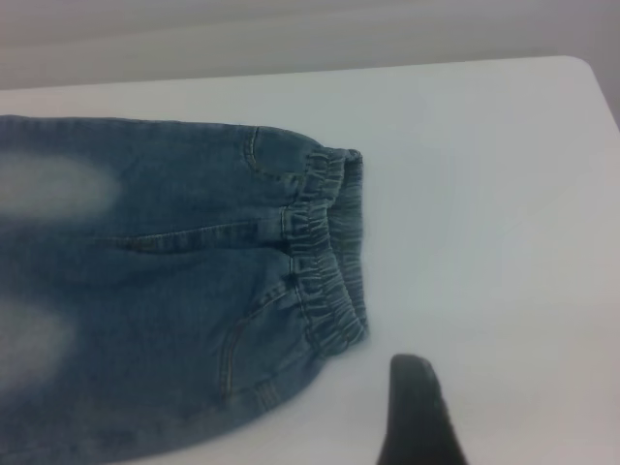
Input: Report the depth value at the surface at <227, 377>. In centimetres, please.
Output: 44.4 cm.
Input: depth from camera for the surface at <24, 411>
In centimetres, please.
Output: 44.4 cm.
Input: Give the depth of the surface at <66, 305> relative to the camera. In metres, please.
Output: 0.491 m.
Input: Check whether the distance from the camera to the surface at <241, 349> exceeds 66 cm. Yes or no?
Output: No.
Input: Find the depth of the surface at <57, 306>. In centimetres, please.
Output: 49.1 cm.
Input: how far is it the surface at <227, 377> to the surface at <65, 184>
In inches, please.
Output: 10.6 in.
